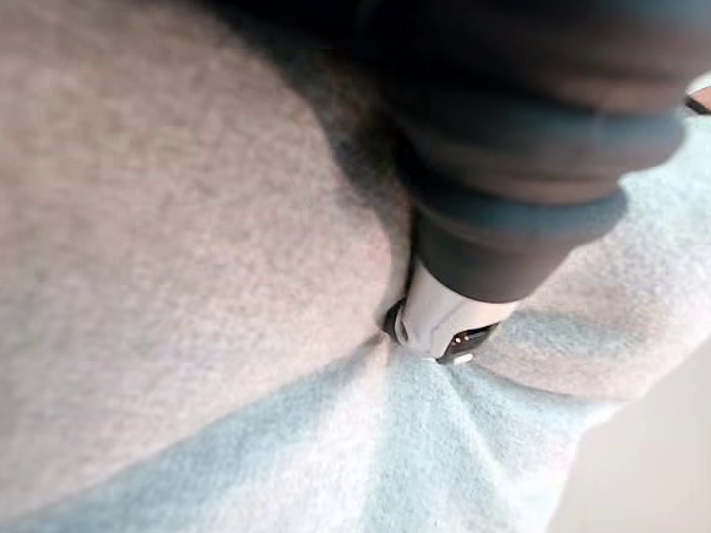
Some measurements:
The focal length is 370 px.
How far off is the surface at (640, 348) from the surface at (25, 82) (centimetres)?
Around 14.1 centimetres
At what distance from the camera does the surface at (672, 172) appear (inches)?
Around 3.3 inches
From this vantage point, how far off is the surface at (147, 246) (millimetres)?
Around 65 millimetres
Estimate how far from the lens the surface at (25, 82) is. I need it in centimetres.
Around 5.4 centimetres
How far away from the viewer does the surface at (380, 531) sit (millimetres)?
Around 98 millimetres
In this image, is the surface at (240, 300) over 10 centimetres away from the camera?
No
